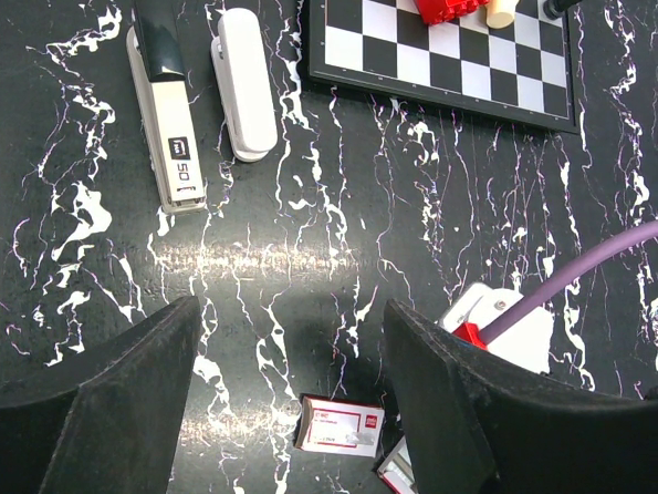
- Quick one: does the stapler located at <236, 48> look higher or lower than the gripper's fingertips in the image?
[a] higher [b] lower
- a
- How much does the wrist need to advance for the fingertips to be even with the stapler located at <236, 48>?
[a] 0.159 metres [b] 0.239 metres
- b
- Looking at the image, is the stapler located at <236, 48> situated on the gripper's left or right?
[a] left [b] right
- a
